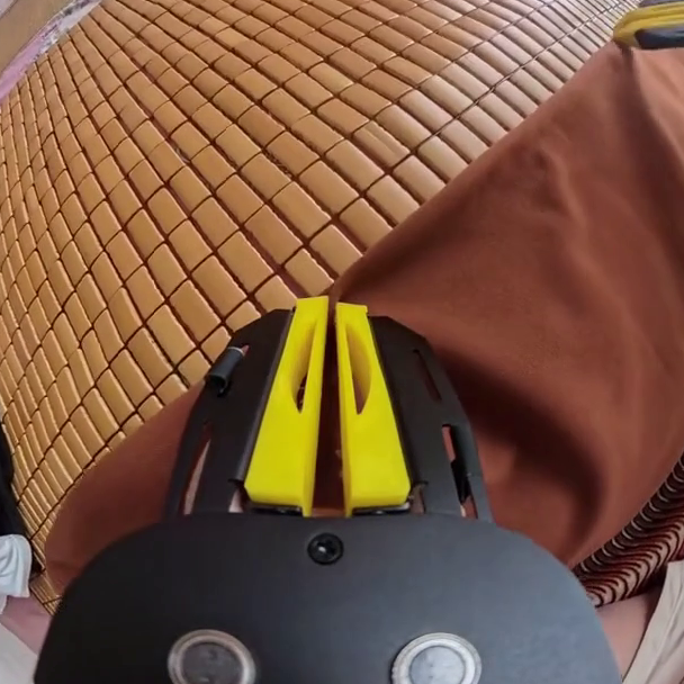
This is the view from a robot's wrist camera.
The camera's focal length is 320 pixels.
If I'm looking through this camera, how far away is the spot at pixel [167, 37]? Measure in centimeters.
22.1 cm

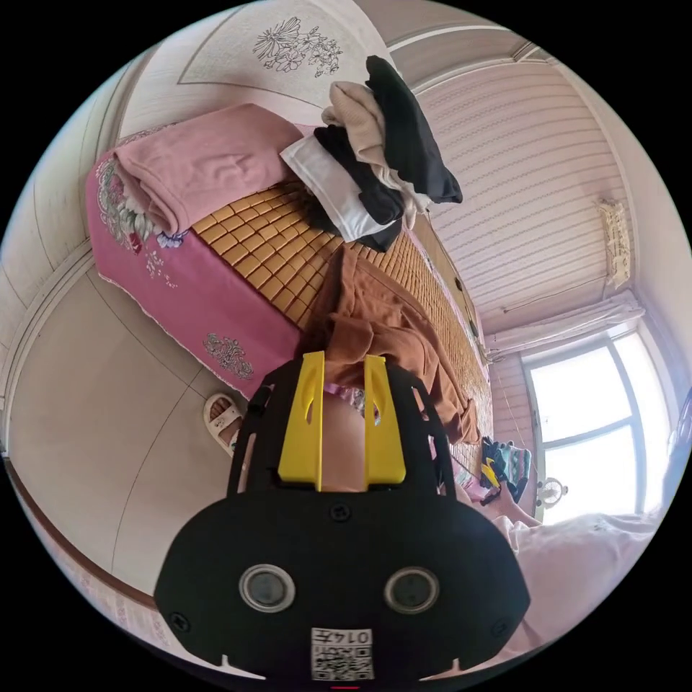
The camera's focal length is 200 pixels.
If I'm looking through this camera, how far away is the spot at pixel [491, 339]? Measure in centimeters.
246.5 cm

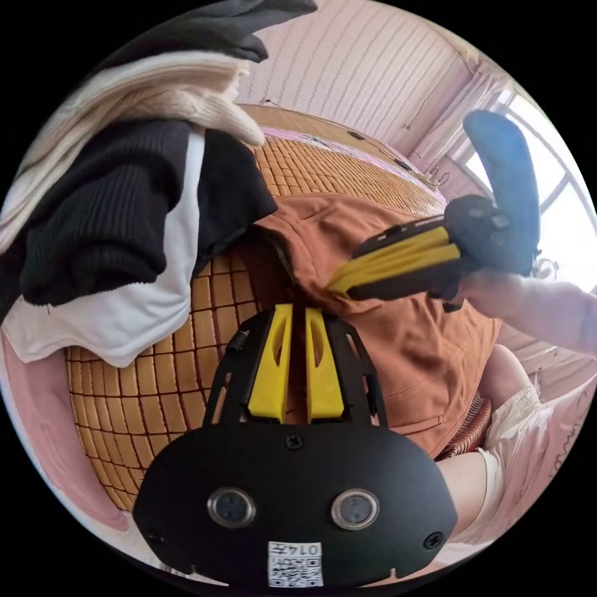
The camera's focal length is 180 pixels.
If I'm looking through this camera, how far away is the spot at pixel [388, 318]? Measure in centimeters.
24.1 cm

